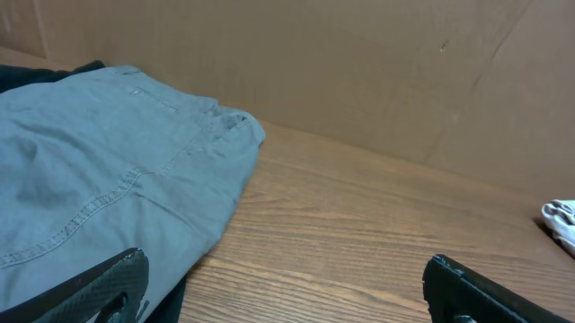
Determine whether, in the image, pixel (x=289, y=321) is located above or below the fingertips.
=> Below.
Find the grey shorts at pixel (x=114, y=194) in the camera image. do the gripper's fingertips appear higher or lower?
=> Lower.
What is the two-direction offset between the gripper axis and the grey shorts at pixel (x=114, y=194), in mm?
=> Left by 148 mm; down by 61 mm.
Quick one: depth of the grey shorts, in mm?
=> Approx. 247 mm.
